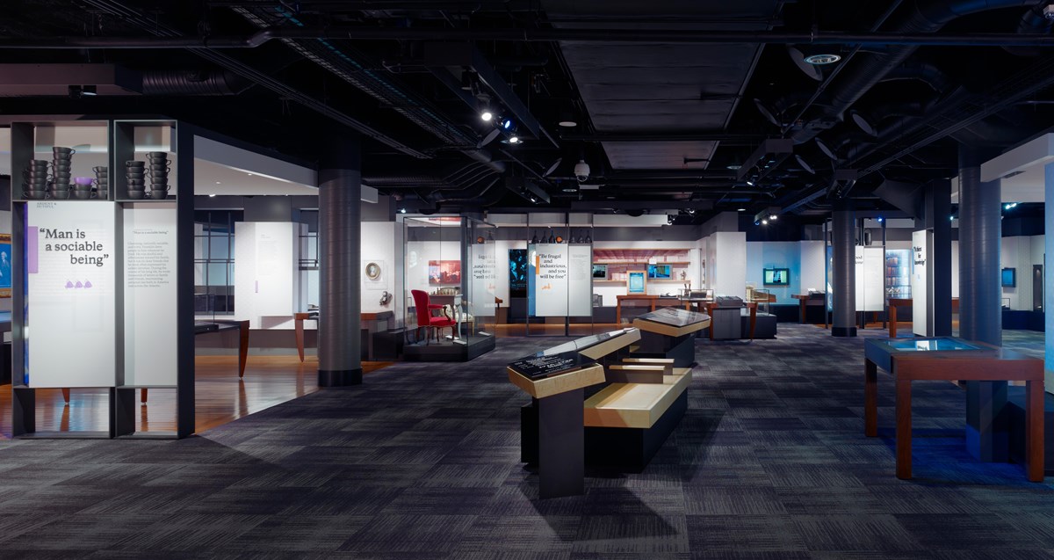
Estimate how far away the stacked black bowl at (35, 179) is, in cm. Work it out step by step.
Opposite edges: (37, 159), (36, 199)
Actual span ≈ 37.1 cm
Apparent span = √((37 − 36)² + (199 − 159)²) = 40 px
Focal length ≈ 660 px
Depth = focal length × actual span / apparent span = 660 × 37.1 / 40 = 612.1 cm
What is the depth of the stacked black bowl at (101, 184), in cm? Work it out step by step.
Opposite edges: (100, 165), (102, 199)
Actual span ≈ 31.0 cm
Apparent span = √((102 − 100)² + (199 − 165)²) = 34 px
Depth = focal length × actual span / apparent span = 660 × 31.0 / 34 = 601.8 cm
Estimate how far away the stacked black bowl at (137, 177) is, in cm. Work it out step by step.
Opposite edges: (135, 160), (135, 199)
Actual span ≈ 35.7 cm
Apparent span = 199 − 160 = 39 px
Depth = focal length × actual span / apparent span = 660 × 35.7 / 39 = 604.2 cm
